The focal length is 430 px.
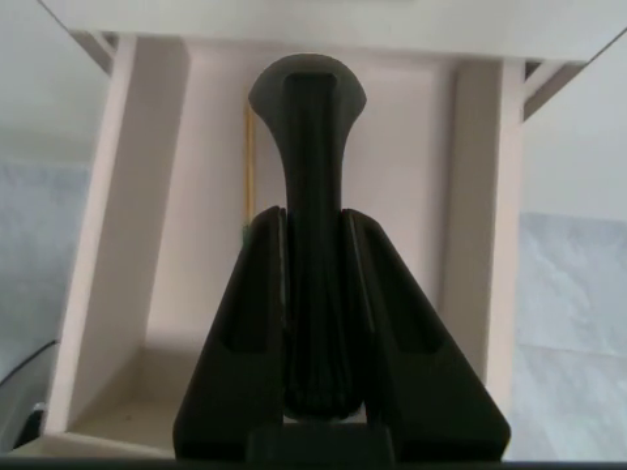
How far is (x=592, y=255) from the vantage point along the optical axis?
86.7 cm

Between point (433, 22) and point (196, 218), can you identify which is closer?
point (433, 22)

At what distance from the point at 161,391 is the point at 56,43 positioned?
371 mm

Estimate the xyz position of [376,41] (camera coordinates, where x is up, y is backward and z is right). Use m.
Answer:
(0.134, -0.293, 0.043)

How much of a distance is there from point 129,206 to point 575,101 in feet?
1.372

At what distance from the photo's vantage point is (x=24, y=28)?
0.290 metres

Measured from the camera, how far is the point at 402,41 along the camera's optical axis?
29.1 cm

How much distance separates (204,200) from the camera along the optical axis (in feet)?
1.683

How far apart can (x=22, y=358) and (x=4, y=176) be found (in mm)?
424

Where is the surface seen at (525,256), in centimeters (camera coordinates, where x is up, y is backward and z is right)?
(-4.3, -86.1, 41.7)

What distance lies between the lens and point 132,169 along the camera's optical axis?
406 millimetres

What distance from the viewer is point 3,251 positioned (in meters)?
0.907

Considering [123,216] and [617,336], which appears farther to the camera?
[617,336]

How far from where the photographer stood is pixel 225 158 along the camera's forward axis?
52.2 cm

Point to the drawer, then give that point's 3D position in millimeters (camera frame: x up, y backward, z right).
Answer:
(102, 235), at (-1, -368, -192)

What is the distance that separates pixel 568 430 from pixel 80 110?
96.5 cm

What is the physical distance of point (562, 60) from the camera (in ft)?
1.021

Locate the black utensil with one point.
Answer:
[306, 90]

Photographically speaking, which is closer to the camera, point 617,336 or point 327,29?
point 327,29
